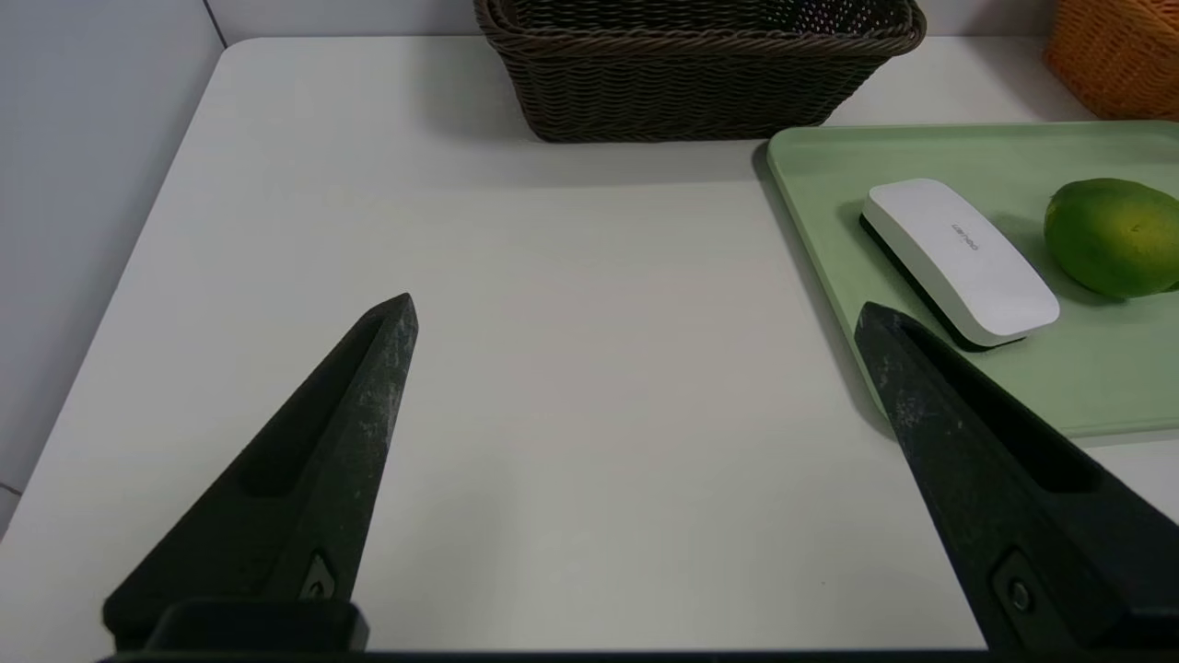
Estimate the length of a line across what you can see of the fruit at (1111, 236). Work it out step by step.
Physical span ≈ 7.1 cm
Edge pixels: (1111, 179), (1111, 296)
Apparent span = 296 − 179 = 117 px
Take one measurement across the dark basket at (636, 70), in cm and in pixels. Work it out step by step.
Physical span ≈ 24.8 cm
Edge pixels: (507, 70), (874, 70)
Apparent span = 874 − 507 = 367 px
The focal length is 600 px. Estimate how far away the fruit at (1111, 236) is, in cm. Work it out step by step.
Depth = focal length × physical span ÷ apparent span = 600 × 7.1 ÷ 117 = 36.4 cm
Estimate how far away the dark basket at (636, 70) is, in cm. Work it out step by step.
Depth = focal length × physical span ÷ apparent span = 600 × 24.8 ÷ 367 = 40.5 cm
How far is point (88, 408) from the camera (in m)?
0.302
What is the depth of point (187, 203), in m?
0.392
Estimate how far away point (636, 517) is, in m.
0.285
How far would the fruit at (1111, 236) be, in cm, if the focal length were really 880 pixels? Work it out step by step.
Depth = focal length × physical span ÷ apparent span = 880 × 7.1 ÷ 117 = 53.4 cm
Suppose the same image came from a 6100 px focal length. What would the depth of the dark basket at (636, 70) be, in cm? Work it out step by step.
Depth = focal length × physical span ÷ apparent span = 6100 × 24.8 ÷ 367 = 412.2 cm
